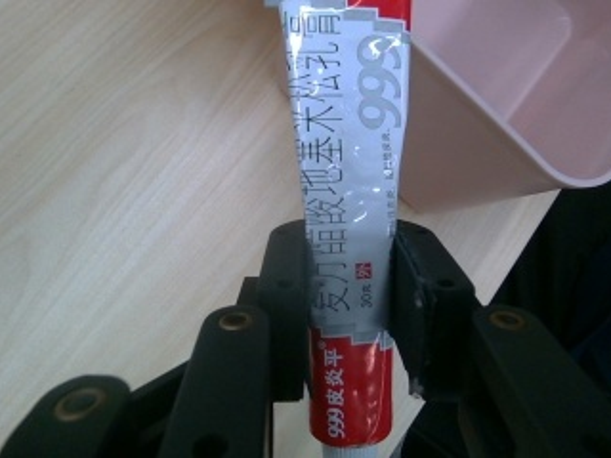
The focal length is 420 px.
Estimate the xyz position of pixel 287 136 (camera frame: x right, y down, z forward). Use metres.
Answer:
(-0.012, -0.059, 0.266)

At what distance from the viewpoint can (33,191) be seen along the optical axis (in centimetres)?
23.3

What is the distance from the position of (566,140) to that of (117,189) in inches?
9.69

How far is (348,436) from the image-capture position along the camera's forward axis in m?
0.104

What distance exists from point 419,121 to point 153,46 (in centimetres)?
17.0

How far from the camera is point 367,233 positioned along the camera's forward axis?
0.308 ft

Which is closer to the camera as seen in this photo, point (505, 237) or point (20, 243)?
point (20, 243)

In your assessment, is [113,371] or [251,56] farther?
[251,56]

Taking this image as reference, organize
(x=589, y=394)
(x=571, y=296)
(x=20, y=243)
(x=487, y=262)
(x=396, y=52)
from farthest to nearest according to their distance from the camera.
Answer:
(x=571, y=296), (x=487, y=262), (x=20, y=243), (x=396, y=52), (x=589, y=394)

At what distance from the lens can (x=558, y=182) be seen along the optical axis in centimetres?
15.6

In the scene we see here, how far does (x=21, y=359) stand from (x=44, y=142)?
0.121 metres

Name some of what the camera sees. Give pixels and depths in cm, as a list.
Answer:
- open pink box [514, 86]: 30.4 cm

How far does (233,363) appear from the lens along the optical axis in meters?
0.061

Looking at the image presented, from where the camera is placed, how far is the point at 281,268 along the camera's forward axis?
0.083m

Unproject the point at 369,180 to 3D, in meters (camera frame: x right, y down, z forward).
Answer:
(0.014, -0.011, 0.091)

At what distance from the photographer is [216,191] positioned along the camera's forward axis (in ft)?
0.835

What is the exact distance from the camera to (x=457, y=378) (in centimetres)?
7.9

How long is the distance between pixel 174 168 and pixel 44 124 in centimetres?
7.5
